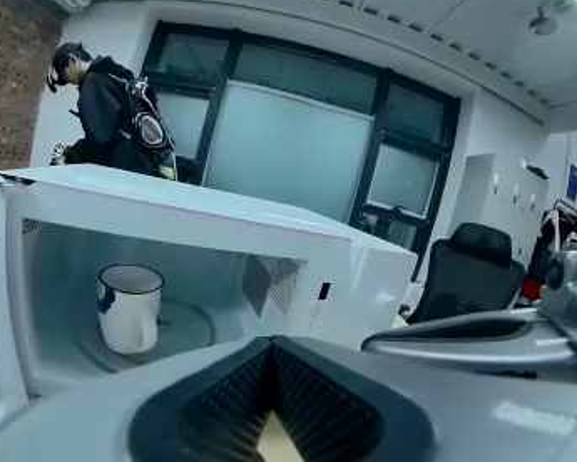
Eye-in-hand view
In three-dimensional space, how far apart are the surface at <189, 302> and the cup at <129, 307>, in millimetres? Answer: 202
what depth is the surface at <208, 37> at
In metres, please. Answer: 2.217
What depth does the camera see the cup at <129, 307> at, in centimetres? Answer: 23.2
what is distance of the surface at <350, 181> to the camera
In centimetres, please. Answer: 260.4
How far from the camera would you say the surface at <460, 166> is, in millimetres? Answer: 2381
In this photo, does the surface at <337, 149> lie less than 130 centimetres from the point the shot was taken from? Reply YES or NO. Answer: NO.
